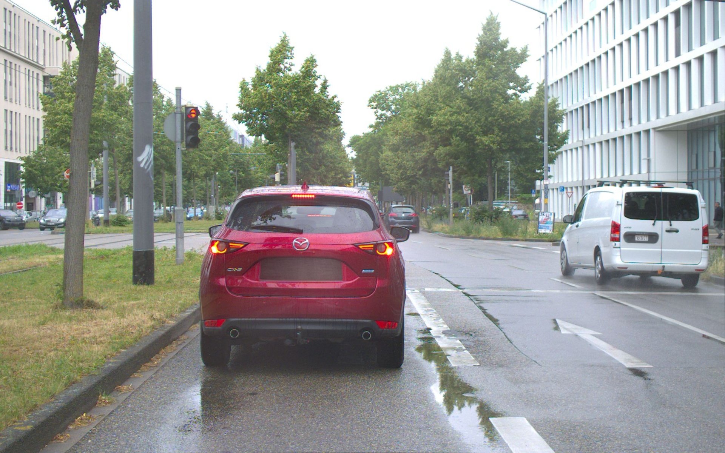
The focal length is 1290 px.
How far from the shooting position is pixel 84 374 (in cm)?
990

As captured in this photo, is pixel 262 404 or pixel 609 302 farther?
pixel 609 302

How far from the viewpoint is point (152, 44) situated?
20.0 m

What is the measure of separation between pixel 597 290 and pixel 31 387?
15.0 meters

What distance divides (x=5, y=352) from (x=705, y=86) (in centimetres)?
6791

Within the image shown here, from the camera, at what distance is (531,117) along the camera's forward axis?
67811 millimetres

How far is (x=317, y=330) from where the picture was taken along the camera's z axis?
10921mm

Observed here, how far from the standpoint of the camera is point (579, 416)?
31.1ft

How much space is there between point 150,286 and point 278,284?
29.6 feet

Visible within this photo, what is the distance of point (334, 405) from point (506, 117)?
59.5 meters

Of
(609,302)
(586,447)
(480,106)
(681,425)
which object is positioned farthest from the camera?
(480,106)

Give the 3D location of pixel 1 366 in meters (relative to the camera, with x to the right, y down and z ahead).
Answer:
(-2.94, 1.18, 10.63)

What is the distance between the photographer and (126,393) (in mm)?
10066

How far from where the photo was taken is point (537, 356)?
42.7 ft

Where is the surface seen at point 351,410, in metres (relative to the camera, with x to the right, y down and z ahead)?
(-0.06, 1.37, 9.48)

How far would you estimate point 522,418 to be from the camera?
9167mm

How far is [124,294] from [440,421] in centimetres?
1049

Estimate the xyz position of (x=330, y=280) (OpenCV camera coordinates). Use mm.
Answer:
(-247, 493, 10985)

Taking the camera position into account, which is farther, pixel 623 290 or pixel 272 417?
pixel 623 290

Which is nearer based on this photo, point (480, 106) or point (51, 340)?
point (51, 340)

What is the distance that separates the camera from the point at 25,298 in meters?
18.5

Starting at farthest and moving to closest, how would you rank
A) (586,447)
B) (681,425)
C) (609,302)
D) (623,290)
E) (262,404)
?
(623,290) → (609,302) → (262,404) → (681,425) → (586,447)

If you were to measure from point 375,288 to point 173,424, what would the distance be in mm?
2696
